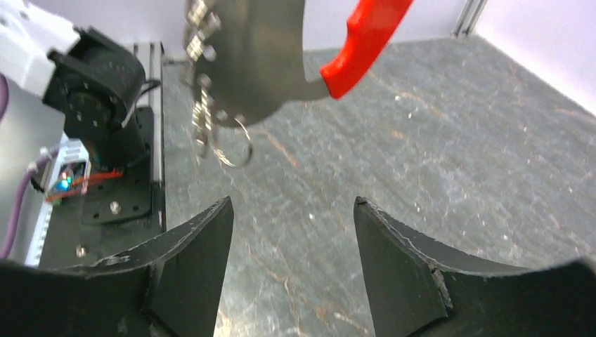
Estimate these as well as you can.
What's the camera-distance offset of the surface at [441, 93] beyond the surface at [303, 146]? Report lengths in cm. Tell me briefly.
Close to 10.8 cm.
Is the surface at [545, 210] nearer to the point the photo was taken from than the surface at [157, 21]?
yes
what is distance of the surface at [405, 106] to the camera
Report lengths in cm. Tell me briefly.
I'd say 50.3 cm.
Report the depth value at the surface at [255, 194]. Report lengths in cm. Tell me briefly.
It's 36.9 cm away.
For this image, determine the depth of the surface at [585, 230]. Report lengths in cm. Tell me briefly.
It's 36.1 cm away.
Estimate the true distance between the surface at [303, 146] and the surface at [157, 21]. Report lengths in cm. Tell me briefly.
Just about 39.3 cm.
